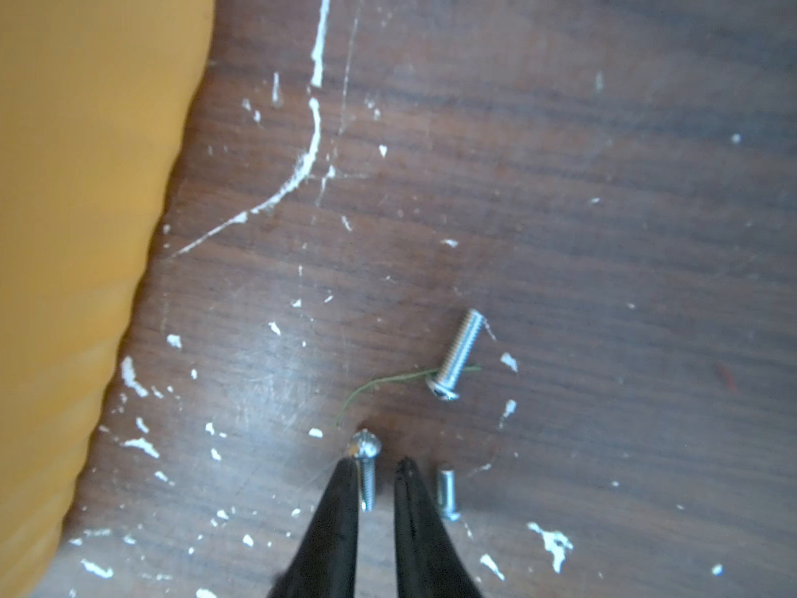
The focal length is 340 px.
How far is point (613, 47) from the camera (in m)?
0.08
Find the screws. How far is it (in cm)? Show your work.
Location: (458, 354)
Edges: (438, 396), (484, 317)
Size in pixels = √((484 - 438)² + (396 - 317)²) = 91 px
True size ≈ 2.3 cm
Depth = focal length · true size / size in pixels = 340 · 2.3 / 91 = 8.6 cm
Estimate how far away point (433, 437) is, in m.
0.10
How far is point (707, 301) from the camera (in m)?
0.09
